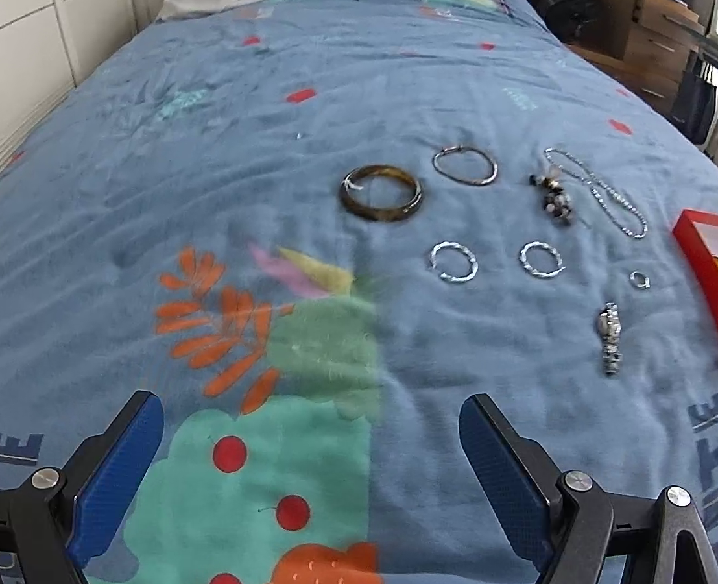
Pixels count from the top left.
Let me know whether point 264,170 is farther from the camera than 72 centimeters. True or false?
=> false
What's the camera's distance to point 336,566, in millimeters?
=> 186 millimeters
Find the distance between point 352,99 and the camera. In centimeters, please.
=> 50.0 centimeters
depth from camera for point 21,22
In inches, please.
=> 25.4 inches
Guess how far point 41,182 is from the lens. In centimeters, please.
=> 39.5 centimeters
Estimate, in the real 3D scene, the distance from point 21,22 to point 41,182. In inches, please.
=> 35.1 inches
